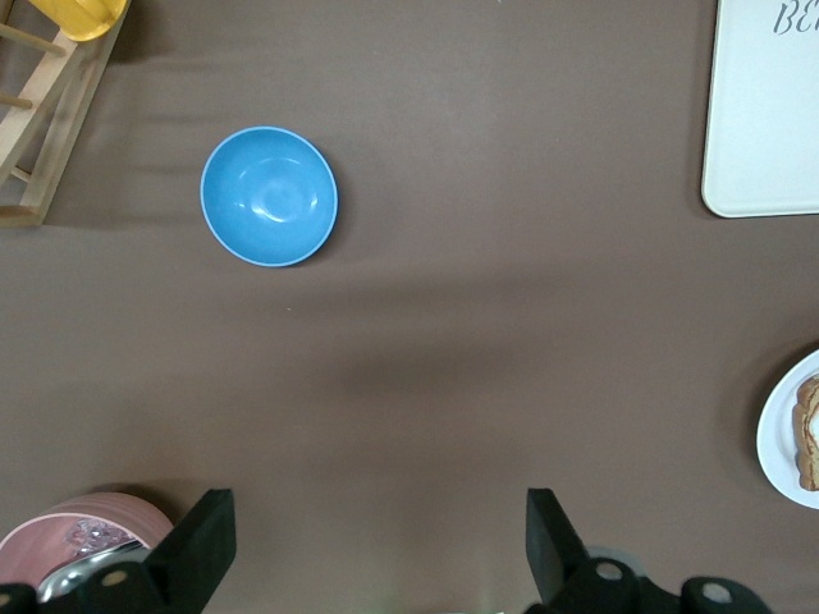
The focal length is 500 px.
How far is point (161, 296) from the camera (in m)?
0.559
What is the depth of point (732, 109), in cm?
50.8
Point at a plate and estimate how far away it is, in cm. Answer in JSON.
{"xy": [774, 435], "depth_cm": 58.7}
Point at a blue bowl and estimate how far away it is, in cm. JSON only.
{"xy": [269, 195], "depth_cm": 52.2}
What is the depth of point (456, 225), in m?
0.539
